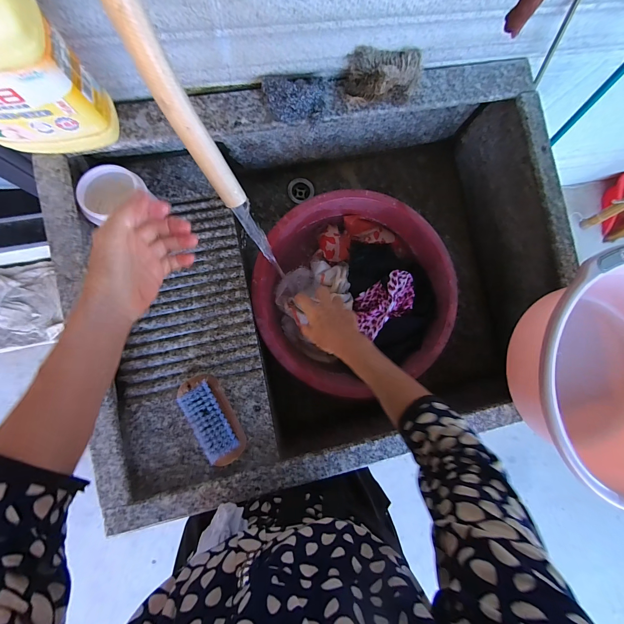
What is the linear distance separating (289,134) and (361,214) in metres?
0.201

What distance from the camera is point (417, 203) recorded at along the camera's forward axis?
2.243 feet

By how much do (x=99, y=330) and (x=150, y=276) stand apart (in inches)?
3.21

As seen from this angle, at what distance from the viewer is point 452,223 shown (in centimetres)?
70.3

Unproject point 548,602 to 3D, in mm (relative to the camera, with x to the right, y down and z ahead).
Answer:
(142, 174, 176)

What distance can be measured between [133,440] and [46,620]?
25.6cm

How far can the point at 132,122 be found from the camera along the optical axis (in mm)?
424

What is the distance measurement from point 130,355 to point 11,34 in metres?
0.372

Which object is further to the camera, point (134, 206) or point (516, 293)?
point (516, 293)

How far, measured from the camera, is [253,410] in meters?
0.458

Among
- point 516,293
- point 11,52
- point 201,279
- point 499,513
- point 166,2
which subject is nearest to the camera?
point 499,513

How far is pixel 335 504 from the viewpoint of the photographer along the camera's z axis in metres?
0.394

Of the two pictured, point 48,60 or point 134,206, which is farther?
point 48,60

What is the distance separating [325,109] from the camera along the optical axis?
1.466ft

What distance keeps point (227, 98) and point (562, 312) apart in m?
0.542

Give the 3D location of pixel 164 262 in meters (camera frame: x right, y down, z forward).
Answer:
(-0.164, -0.055, 0.326)

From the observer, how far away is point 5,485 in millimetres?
203

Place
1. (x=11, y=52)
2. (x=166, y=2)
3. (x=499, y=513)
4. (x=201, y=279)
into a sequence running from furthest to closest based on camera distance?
(x=201, y=279) > (x=166, y=2) > (x=11, y=52) > (x=499, y=513)

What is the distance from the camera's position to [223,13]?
0.328 metres

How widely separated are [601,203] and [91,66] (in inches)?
70.85

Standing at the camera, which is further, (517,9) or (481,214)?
(481,214)

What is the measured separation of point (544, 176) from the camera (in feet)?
1.595

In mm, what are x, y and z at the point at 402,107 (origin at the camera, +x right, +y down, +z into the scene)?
(147, -330, 474)
